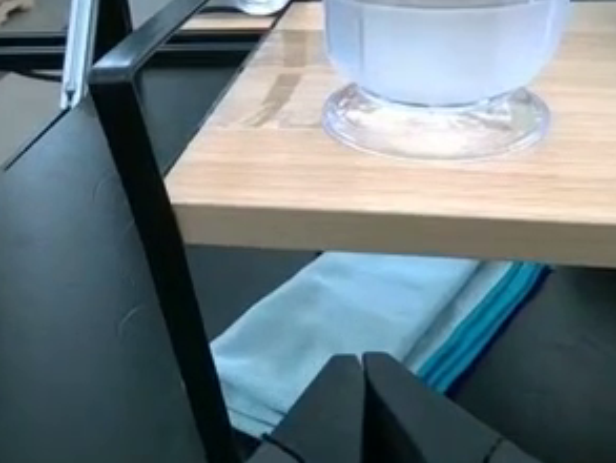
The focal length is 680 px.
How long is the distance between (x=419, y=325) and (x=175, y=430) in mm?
132

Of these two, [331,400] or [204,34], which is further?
[204,34]

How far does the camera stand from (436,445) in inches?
2.84

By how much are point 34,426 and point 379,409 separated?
0.268 m

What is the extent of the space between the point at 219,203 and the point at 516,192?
0.239 ft

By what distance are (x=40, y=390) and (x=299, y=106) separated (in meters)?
0.204

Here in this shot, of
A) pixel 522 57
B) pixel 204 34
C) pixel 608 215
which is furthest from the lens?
pixel 204 34

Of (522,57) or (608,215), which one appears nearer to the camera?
(608,215)

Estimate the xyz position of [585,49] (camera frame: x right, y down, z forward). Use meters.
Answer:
(0.104, -0.068, 0.259)

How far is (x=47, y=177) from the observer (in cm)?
51.5

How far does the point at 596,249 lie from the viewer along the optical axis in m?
0.159

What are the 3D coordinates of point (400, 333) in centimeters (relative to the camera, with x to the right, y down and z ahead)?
(4.6, 5.2, 34.1)

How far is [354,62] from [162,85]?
51.7cm

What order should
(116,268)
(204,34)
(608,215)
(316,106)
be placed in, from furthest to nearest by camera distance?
1. (204,34)
2. (116,268)
3. (316,106)
4. (608,215)

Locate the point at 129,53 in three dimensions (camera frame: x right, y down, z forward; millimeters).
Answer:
(-42, -41, 159)

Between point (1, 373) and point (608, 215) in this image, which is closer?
point (608, 215)

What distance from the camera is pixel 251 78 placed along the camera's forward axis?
0.790ft

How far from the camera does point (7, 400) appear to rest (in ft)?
1.050

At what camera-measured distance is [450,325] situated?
13.82 inches

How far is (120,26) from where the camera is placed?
28.27 inches

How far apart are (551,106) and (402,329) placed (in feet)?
0.525

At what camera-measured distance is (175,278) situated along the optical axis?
17.1 centimetres

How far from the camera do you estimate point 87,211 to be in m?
0.471
